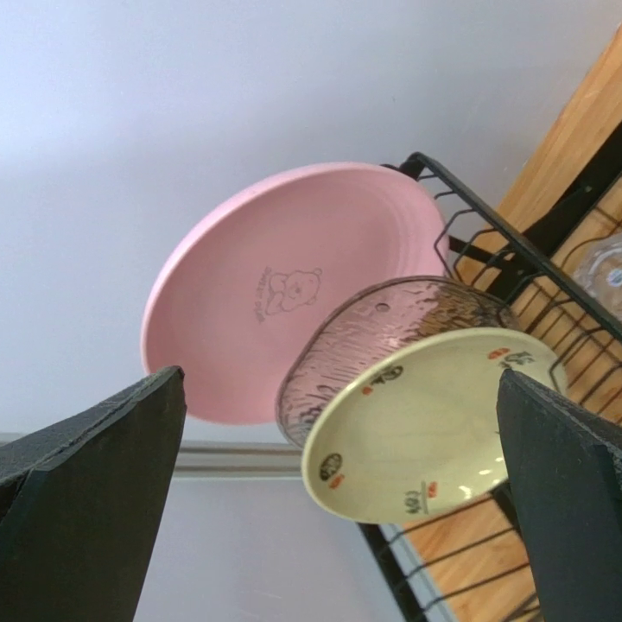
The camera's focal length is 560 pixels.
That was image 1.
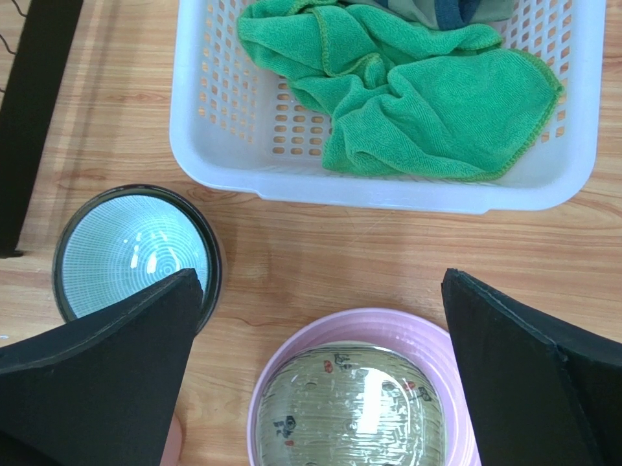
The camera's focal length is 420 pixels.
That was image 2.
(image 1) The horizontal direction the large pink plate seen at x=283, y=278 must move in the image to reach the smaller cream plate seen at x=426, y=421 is right.
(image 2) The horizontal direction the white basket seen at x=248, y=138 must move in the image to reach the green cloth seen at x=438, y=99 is right.
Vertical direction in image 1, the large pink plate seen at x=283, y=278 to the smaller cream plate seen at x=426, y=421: down.
